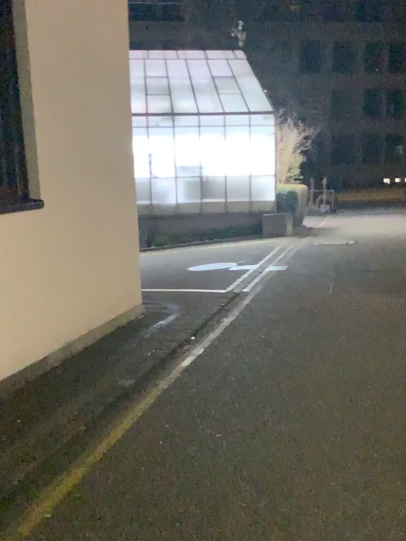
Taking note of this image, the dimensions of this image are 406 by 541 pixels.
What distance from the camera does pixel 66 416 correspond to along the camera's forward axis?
4.24 meters

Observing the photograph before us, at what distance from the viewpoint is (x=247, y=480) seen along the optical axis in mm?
3247

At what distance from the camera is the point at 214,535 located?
2.75m

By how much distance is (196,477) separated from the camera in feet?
10.9

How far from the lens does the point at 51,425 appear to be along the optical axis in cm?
409

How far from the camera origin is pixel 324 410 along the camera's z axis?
418cm

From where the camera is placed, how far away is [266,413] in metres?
4.18

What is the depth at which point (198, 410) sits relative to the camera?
4.30 metres

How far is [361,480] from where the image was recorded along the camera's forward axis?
3157mm
